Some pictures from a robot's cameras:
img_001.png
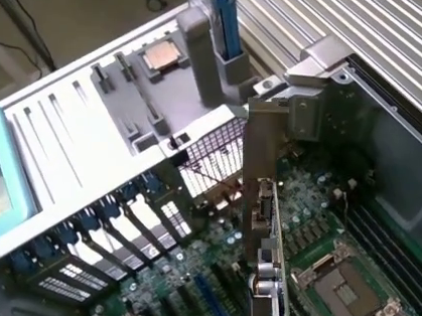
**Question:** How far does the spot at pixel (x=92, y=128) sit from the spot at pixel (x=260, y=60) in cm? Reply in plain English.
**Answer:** The segment joining the spot at pixel (x=260, y=60) and the spot at pixel (x=92, y=128) has a length of 25.8 cm.

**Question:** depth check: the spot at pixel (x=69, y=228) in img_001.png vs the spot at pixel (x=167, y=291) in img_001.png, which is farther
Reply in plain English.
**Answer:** Ranking the spot at pixel (x=69, y=228) in img_001.png and the spot at pixel (x=167, y=291) in img_001.png by depth, the farther comes out as the spot at pixel (x=167, y=291) in img_001.png.

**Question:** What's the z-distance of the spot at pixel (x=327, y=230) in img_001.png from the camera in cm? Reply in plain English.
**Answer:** The z-distance from the camera to the spot at pixel (x=327, y=230) in img_001.png is 41.2 cm.

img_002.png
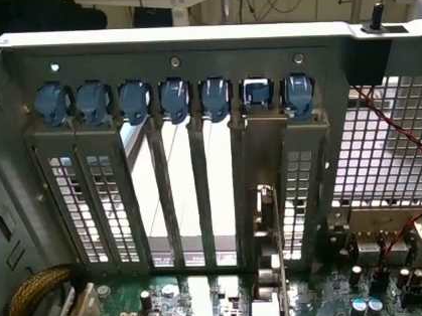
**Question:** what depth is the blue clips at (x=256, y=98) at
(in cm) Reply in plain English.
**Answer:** The photo places the blue clips at (x=256, y=98) at a depth of 19.6 cm.

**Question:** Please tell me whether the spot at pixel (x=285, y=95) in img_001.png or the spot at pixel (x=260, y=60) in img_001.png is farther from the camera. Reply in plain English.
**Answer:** Of the spot at pixel (x=285, y=95) in img_001.png and the spot at pixel (x=260, y=60) in img_001.png, the more distant from the viewpoint is the spot at pixel (x=260, y=60) in img_001.png.

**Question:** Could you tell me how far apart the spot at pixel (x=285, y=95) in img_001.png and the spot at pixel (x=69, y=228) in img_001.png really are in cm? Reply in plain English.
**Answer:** A string stretched from the spot at pixel (x=285, y=95) in img_001.png to the spot at pixel (x=69, y=228) in img_001.png would measure 21.6 cm.

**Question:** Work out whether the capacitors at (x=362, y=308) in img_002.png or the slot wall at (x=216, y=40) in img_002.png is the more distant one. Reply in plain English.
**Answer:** Of the capacitors at (x=362, y=308) in img_002.png and the slot wall at (x=216, y=40) in img_002.png, the one sitting further away is the capacitors.

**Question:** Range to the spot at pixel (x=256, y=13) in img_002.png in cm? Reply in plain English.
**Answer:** The spot at pixel (x=256, y=13) in img_002.png sits 234.1 cm from the camera.

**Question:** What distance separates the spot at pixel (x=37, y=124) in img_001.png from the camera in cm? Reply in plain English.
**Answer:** Looking through the camera, the spot at pixel (x=37, y=124) in img_001.png is about 59.2 cm away.

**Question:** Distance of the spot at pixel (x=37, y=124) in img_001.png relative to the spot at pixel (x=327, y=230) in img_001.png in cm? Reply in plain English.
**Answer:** The spot at pixel (x=327, y=230) in img_001.png and the spot at pixel (x=37, y=124) in img_001.png sit about 43.5 cm from each other.

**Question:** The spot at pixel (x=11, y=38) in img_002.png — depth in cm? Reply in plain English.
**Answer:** As far as I can tell, the spot at pixel (x=11, y=38) in img_002.png is 18.7 cm from the camera.

